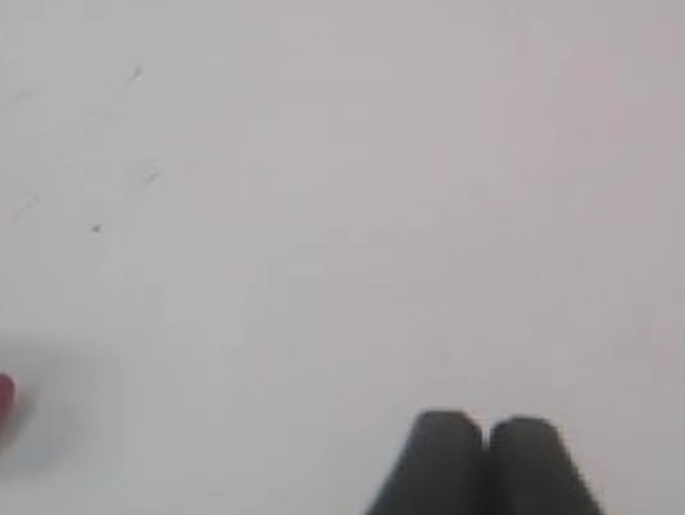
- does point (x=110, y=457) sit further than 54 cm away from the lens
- nope
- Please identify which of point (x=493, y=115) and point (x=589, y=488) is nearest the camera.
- point (x=589, y=488)
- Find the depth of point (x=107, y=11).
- 50.3 cm
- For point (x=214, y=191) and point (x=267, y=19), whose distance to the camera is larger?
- point (x=267, y=19)
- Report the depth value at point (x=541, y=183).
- 41.0 cm
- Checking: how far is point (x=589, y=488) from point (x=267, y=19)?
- 42.2 cm
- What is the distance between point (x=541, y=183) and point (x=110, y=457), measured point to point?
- 16.4 cm
